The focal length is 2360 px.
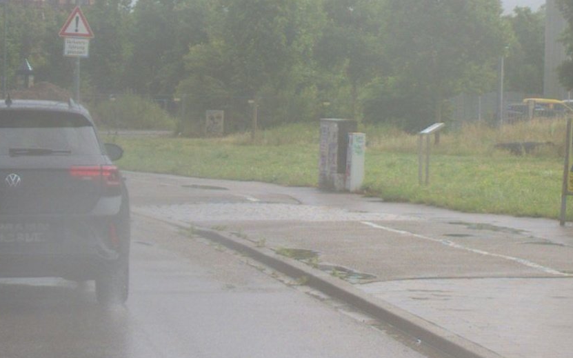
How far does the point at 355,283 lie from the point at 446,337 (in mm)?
3809

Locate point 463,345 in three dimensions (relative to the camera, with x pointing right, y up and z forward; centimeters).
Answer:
(108, -101, 1455)

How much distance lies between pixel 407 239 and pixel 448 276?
16.4 ft

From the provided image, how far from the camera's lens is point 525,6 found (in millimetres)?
73452

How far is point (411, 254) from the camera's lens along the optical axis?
22285 mm

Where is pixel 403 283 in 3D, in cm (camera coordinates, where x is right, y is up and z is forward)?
(92, -82, 1875)

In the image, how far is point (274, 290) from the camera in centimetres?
1928

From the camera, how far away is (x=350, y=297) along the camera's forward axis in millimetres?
18676

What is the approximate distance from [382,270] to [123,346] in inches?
171

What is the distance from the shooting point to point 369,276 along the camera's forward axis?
19552 millimetres

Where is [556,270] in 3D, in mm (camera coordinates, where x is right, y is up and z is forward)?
(2283, -770, 20135)

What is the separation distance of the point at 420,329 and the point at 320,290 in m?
3.92

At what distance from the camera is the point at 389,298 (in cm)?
1758

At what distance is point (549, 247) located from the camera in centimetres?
2328

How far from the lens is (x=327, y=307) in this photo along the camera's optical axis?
1765 cm

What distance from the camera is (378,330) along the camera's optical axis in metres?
16.0
